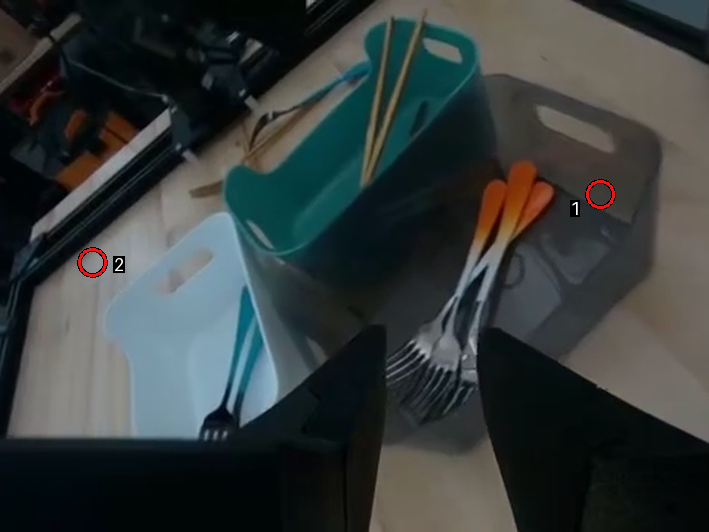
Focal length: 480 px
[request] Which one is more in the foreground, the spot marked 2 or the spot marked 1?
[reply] The spot marked 1.
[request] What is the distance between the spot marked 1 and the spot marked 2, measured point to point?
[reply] About 61.9 centimeters.
